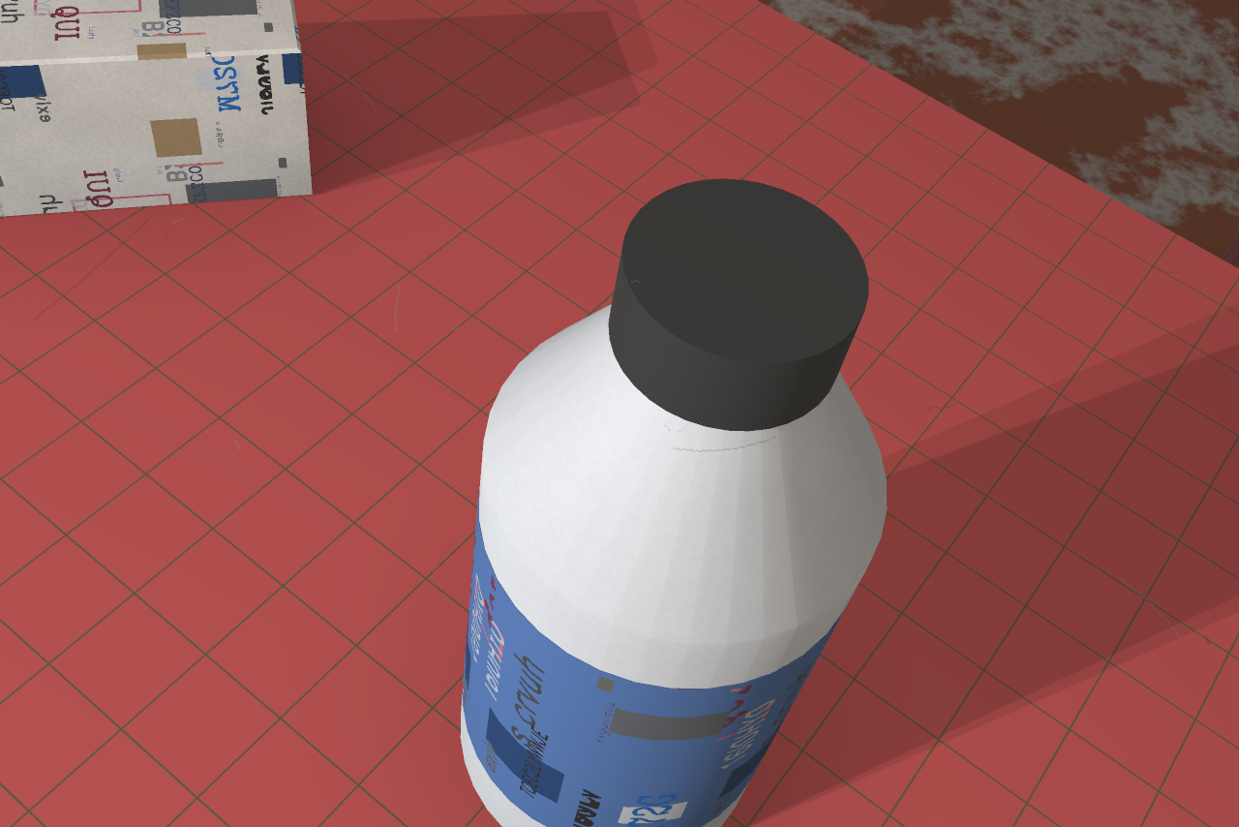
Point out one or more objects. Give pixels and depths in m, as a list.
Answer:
- bottle [670,519]: 0.165 m

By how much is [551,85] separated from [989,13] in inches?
63.64

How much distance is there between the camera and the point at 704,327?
0.150 meters

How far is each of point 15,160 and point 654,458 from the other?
216 millimetres

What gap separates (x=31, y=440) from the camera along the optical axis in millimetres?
284

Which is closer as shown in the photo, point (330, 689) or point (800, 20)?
point (330, 689)

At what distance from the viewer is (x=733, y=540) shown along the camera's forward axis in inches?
6.53

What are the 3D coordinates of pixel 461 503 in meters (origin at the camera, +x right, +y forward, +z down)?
(-0.035, 0.289, 0.020)

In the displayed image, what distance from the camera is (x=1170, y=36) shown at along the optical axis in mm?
1854

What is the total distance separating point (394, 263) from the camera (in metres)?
0.328

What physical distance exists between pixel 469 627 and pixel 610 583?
5.7cm

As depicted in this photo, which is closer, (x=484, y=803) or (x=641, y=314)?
(x=641, y=314)

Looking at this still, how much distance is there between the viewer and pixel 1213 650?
0.955 feet

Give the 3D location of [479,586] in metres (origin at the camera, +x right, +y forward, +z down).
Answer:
(-0.021, 0.201, 0.026)

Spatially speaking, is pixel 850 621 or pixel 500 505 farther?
pixel 850 621

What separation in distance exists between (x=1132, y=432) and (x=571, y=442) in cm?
20.7

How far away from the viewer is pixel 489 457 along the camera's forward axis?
0.183 m

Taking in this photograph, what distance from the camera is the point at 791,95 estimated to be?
39.0 cm
